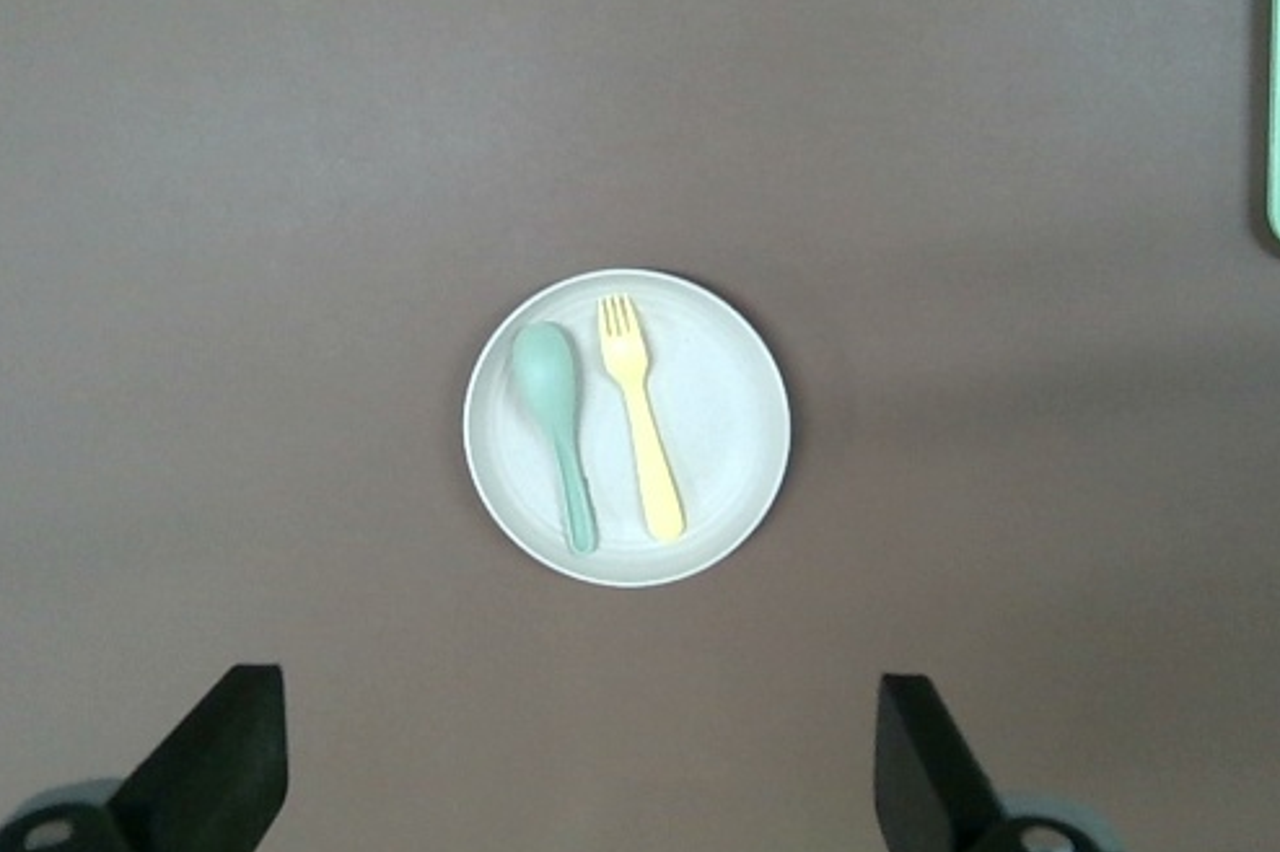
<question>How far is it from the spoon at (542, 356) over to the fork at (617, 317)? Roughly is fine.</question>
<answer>5 cm</answer>
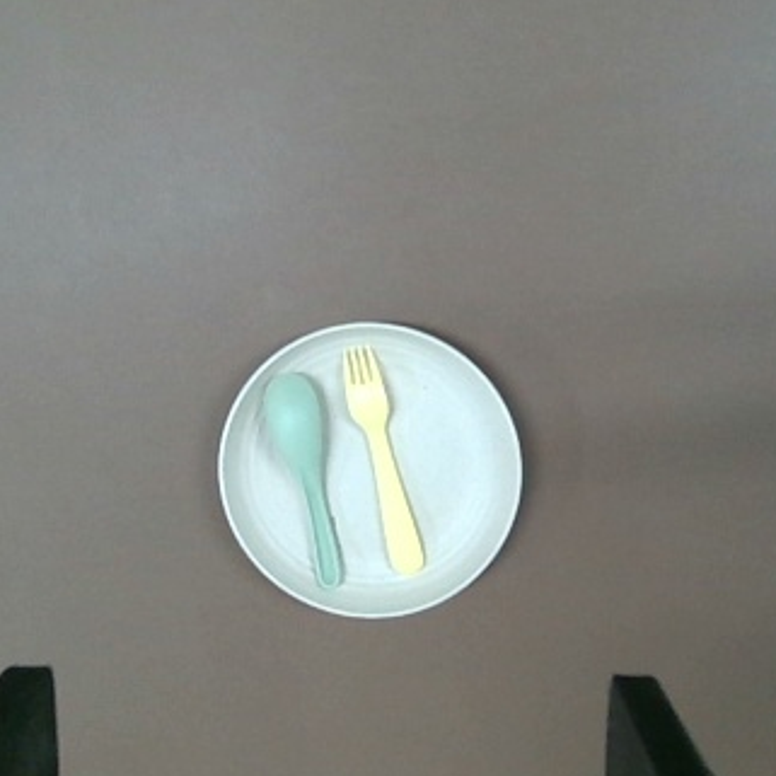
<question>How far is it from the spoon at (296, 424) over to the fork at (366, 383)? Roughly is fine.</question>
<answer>5 cm</answer>
